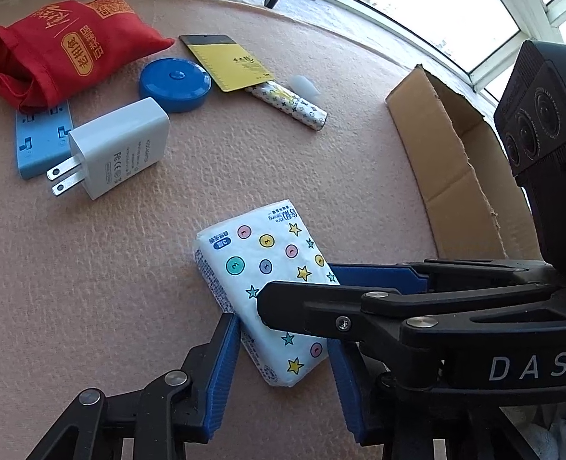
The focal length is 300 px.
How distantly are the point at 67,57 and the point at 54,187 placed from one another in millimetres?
81

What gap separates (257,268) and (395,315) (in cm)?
6.5

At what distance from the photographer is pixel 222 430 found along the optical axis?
0.11 m

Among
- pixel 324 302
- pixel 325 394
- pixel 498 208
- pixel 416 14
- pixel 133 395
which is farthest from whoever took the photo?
pixel 416 14

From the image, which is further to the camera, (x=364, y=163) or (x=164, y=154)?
(x=364, y=163)

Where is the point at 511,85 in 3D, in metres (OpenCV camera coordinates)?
(0.102, -0.066, 0.091)

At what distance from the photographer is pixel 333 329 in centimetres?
9.1

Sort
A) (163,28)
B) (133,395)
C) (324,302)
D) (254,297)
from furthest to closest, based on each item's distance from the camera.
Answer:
(163,28) → (254,297) → (324,302) → (133,395)

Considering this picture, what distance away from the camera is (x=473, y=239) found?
0.20 meters

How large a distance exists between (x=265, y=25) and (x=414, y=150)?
21.9 centimetres

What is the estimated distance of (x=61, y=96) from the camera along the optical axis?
0.12 meters

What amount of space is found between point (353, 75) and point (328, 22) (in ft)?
0.56

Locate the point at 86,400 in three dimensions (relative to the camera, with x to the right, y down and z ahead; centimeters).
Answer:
(-5.6, 4.7, 5.9)

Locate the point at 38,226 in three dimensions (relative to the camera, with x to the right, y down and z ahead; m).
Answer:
(-0.120, -0.003, 0.109)

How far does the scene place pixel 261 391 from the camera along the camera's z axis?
12.6cm

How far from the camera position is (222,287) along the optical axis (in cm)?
11.9

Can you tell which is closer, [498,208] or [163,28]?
[163,28]

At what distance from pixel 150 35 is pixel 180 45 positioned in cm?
5.9

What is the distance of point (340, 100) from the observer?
0.27 m

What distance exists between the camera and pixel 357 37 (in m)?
0.41

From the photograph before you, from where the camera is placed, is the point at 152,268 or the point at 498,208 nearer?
the point at 152,268

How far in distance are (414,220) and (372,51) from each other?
1.050ft

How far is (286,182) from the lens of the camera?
0.19 meters
